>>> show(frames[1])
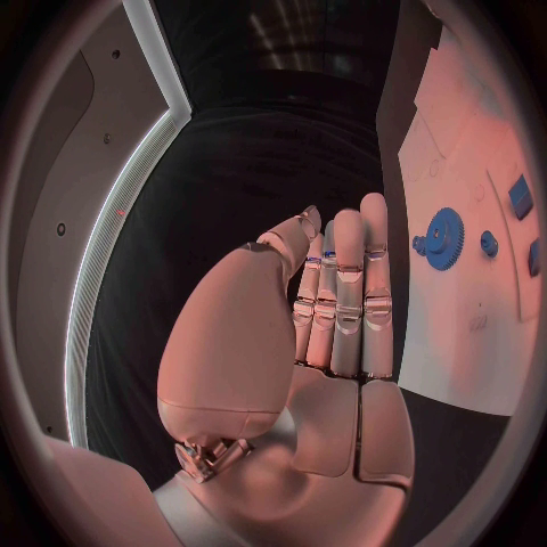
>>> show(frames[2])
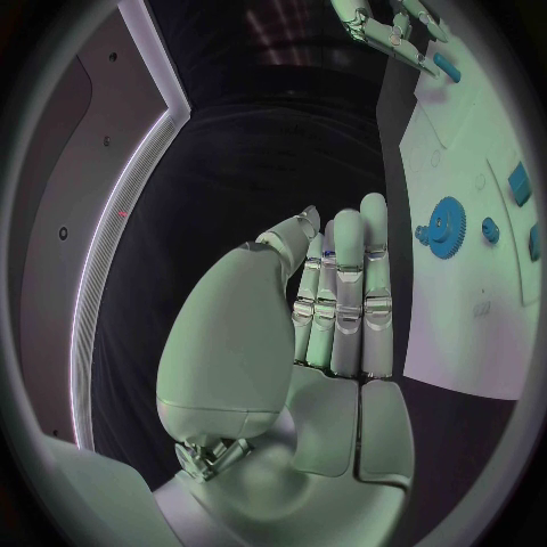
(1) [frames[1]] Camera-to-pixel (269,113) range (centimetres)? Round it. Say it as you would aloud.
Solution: Eighty-nine centimetres
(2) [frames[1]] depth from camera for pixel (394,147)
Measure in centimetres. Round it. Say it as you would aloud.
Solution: Twenty-seven centimetres
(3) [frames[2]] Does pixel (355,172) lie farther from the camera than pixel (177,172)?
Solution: No
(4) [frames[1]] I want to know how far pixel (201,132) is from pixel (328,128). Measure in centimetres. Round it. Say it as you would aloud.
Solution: Ninety-two centimetres
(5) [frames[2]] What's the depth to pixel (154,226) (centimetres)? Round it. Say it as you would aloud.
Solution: Seventy-five centimetres
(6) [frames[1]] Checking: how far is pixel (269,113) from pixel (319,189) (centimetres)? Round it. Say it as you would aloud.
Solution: Sixty-eight centimetres
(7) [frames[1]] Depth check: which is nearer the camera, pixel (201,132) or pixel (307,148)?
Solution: Pixel (307,148)
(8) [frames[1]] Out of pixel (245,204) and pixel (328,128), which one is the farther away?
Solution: Pixel (328,128)
